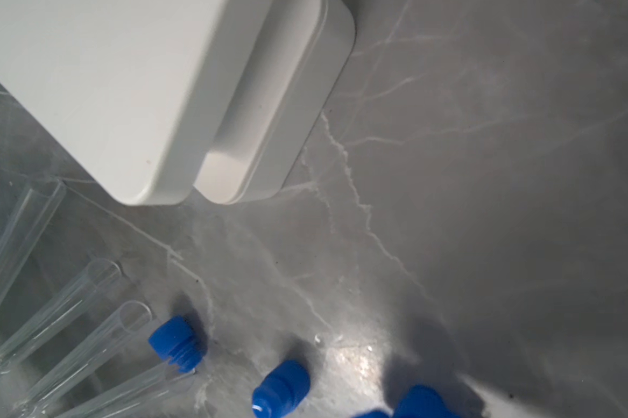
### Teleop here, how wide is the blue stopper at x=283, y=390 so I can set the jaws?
1.5 cm

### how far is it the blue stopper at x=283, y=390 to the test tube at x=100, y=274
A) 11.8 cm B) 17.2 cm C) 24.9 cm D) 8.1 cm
A

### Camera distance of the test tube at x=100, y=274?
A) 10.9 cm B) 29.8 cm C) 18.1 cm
C

